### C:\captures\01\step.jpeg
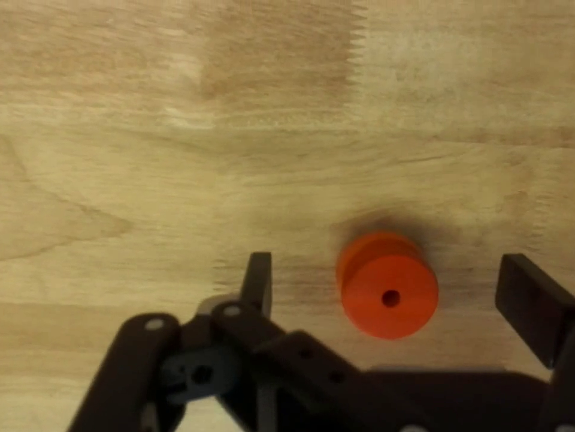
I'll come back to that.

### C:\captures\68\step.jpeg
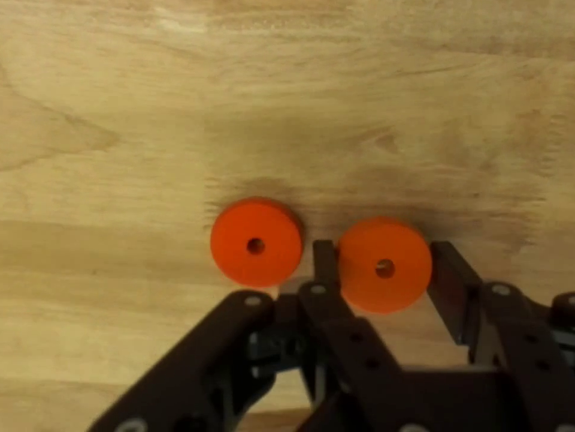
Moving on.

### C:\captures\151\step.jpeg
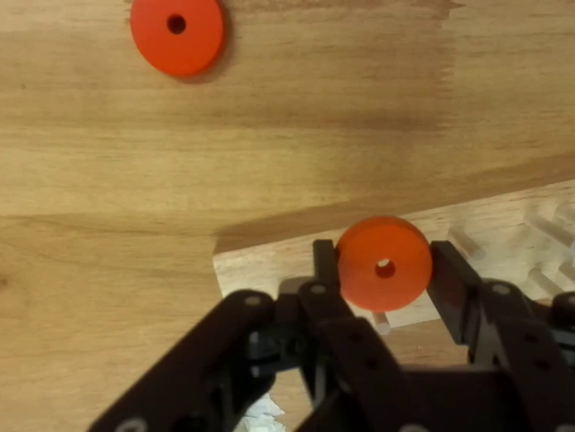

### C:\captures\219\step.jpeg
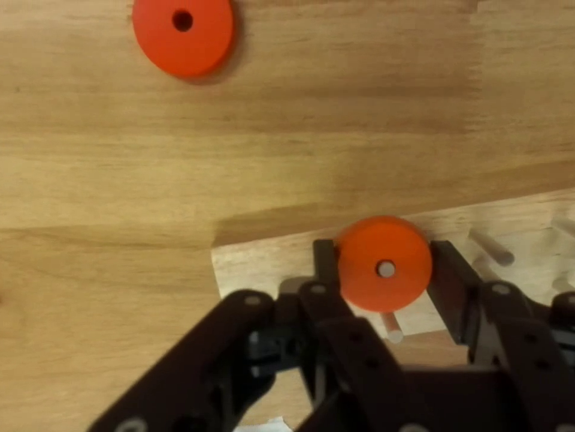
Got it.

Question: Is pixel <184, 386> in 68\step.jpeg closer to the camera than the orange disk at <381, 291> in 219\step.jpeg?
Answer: Yes

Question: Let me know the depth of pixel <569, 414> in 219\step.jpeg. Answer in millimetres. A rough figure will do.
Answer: 71 mm

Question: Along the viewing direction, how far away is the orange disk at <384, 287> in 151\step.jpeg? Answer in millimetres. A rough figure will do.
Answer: 157 mm

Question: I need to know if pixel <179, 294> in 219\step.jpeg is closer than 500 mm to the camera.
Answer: Yes

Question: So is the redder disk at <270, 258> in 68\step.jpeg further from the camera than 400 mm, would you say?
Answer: No

